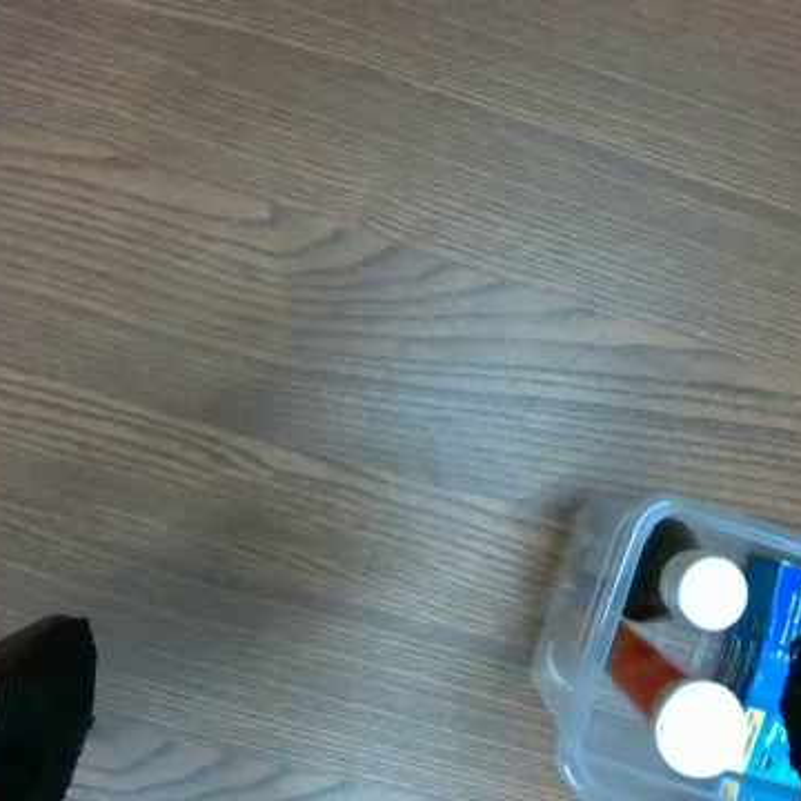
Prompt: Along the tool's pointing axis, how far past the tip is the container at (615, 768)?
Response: ~16.6 cm

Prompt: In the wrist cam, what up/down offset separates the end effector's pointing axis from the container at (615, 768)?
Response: down: 24.2 cm

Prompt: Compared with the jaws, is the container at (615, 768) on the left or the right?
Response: right

